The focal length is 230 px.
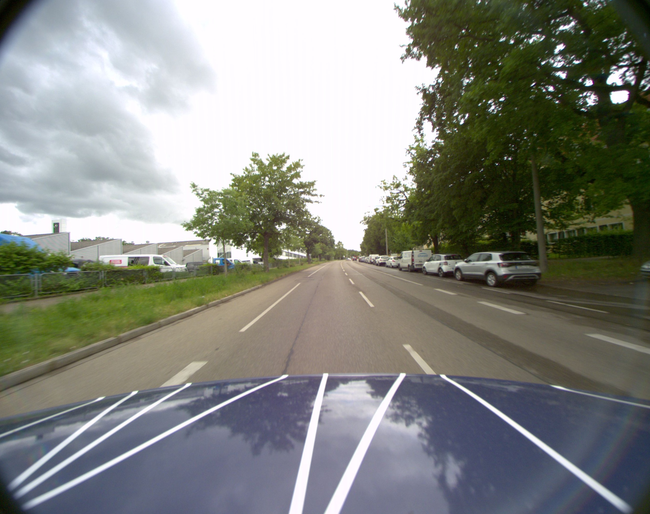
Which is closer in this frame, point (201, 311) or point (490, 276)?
point (201, 311)

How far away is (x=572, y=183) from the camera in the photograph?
42.7 ft

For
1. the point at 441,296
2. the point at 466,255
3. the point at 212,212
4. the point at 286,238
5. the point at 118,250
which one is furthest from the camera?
the point at 118,250

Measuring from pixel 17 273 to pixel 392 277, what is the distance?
751 inches

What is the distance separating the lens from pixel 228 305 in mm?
8587

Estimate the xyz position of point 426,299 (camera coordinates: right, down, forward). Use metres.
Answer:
(3.88, 1.54, 8.84)

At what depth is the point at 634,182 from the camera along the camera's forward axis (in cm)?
925

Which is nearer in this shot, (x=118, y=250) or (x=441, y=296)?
(x=441, y=296)

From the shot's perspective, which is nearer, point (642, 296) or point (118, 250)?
point (642, 296)

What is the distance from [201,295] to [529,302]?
11737 millimetres

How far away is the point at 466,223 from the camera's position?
16.6 metres

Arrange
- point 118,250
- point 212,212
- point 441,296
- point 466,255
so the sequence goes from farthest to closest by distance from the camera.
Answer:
point 118,250
point 466,255
point 212,212
point 441,296

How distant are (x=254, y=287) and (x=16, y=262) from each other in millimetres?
8609

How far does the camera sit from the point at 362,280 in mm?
16413

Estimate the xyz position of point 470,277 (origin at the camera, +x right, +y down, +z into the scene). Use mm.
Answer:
(7203, 893, 11378)

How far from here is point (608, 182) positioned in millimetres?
9398

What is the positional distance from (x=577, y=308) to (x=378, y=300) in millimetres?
5745

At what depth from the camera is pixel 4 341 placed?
3.83 metres

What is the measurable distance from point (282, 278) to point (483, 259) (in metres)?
13.5

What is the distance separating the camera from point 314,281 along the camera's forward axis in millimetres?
15791

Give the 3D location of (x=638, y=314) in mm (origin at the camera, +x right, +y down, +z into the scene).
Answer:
(8003, 1403, 5857)

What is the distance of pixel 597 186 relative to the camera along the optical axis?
32.8 ft

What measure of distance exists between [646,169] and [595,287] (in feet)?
14.5
